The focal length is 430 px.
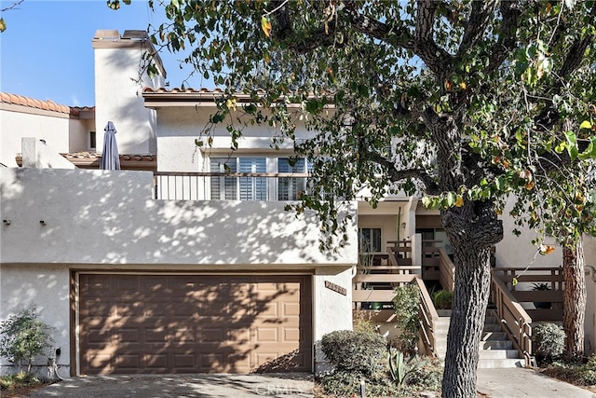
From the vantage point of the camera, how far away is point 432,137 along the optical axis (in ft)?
21.1

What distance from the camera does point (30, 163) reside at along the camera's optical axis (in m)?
8.98

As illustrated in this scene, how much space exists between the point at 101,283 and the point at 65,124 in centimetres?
1054

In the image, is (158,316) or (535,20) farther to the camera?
(158,316)

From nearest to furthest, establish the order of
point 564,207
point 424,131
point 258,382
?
1. point 564,207
2. point 424,131
3. point 258,382

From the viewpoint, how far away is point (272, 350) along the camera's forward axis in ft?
32.1

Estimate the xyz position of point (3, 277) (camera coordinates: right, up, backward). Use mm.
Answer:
(-6254, -1660, -9094)

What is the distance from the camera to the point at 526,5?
17.5 ft

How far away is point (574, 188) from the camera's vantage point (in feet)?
16.4

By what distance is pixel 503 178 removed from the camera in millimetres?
4402

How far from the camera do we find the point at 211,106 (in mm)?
11320

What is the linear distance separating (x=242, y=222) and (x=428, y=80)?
4.65 meters

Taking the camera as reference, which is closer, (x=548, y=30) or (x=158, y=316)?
(x=548, y=30)

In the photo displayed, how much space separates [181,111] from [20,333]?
6.37 meters

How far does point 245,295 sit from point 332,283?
204cm

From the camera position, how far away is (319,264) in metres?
9.25

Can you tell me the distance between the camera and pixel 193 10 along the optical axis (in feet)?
16.5

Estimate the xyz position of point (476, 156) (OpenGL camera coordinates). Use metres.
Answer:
(2.61, 0.63, -6.27)

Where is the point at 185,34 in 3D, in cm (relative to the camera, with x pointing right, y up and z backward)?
(-152, 224, -582)

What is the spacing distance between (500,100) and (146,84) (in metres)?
11.8

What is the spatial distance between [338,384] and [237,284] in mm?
3116

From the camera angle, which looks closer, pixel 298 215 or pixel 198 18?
pixel 198 18

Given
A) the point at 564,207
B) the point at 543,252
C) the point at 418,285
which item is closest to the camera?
the point at 543,252
